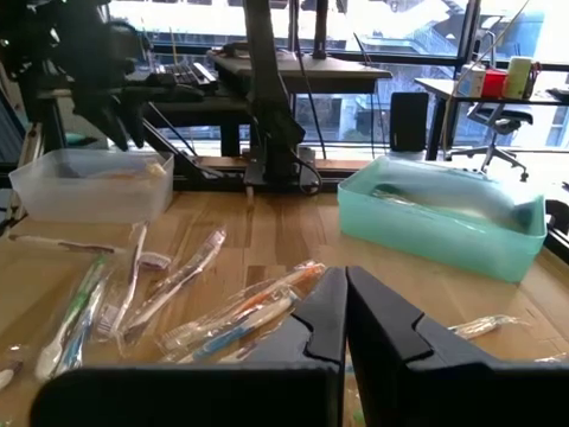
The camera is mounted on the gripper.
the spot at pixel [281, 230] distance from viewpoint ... 53.7 centimetres
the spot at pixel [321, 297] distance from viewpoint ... 8.3 centimetres
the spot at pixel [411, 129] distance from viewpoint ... 308.1 centimetres
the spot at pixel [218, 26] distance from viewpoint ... 311.8 centimetres
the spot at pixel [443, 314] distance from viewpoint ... 38.1 centimetres
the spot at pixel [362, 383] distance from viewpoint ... 8.3 centimetres
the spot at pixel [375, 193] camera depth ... 63.2 centimetres
